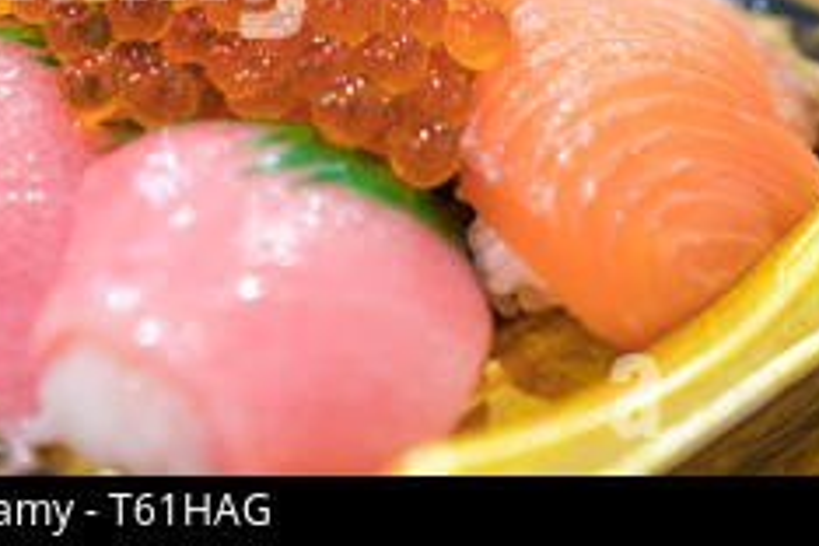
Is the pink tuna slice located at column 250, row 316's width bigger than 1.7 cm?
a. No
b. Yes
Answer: b.
